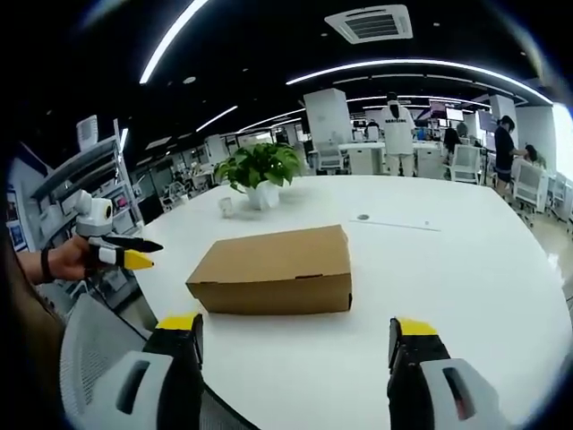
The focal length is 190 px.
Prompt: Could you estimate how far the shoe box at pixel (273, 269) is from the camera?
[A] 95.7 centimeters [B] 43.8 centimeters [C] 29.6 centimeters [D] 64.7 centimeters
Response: C

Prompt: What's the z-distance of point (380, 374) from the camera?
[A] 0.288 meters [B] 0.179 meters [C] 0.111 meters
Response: B

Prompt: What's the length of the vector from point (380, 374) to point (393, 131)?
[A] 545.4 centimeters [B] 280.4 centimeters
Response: B

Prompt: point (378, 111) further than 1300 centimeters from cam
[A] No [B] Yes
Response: A

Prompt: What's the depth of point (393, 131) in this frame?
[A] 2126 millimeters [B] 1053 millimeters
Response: A

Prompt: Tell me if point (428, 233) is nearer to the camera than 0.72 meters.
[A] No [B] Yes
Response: B

